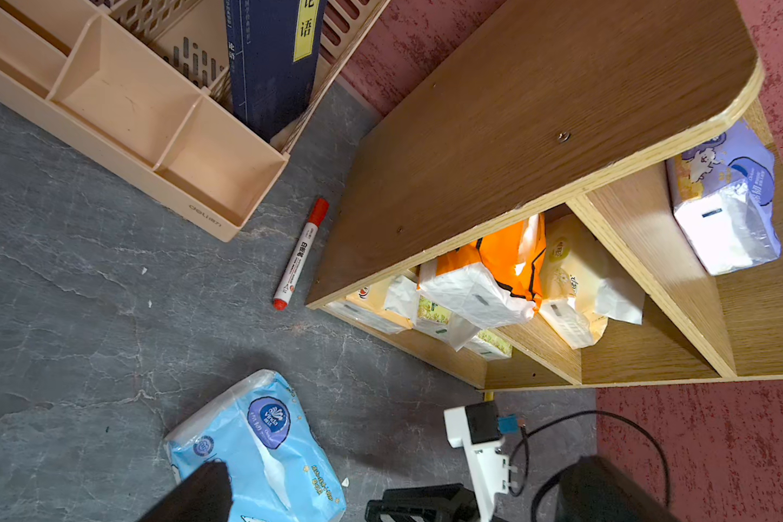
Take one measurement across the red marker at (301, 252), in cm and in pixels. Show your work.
Actual size: about 14.3 cm
Edges: (277, 308), (324, 199)
Size in pixels = sqrt((324 - 277)^2 + (308 - 199)^2) = 119 px
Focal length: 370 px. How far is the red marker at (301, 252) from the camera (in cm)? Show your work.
Distance from the camera = focal length * actual size / size in pixels = 370 * 14.3 / 119 = 44.5 cm
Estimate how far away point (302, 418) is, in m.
0.348
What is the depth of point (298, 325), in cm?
41.8
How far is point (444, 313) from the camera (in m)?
0.445
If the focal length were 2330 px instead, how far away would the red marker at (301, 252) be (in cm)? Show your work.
Distance from the camera = focal length * actual size / size in pixels = 2330 * 14.3 / 119 = 280.0 cm
